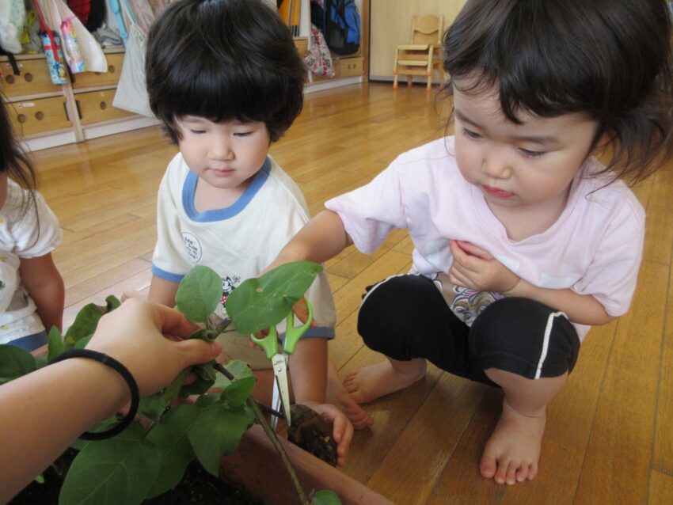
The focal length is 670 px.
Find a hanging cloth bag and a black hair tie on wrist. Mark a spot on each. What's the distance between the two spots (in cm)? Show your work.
Hanging cloth bag: pixel (133, 73), depth ≈ 235.4 cm
Black hair tie on wrist: pixel (120, 372), depth ≈ 45.7 cm
Offset across the image ≈ 91.1 cm
Depth offset = 235.4 - 45.7 = 189.7 cm
Total distance = √(offset across the image² + depth offset²) = √(91.1² + 189.7²) = 210.4 cm
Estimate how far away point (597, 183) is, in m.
0.731
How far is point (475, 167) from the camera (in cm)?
66.4
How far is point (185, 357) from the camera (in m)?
0.504
